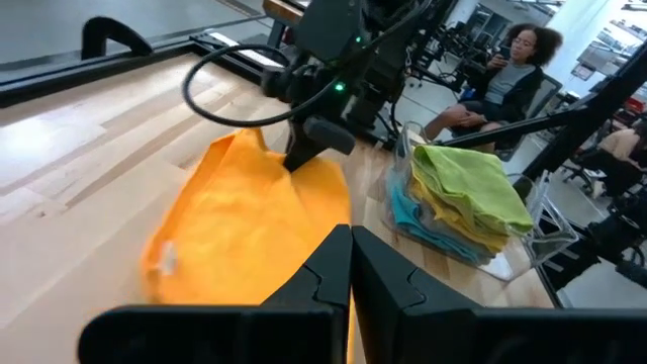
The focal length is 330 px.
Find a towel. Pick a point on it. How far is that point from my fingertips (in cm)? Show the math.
Where the fingertips would meet: at (355, 241), depth ≈ 11.0 cm
Towel: at (461, 173), depth ≈ 46.5 cm
Ahead = object depth − fingertip depth = 46.5 − 11.0 = 35.5 cm
Right of the fingertips ≈ 18.3 cm
Down from the fingertips ≈ -3.5 cm
Total distance = √(ahead² + right² + down²) = √(35.5² + 18.3² + (-3.5)²) = 40.1 cm
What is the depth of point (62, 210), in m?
0.274
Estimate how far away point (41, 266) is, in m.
0.234
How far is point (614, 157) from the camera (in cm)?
370.0
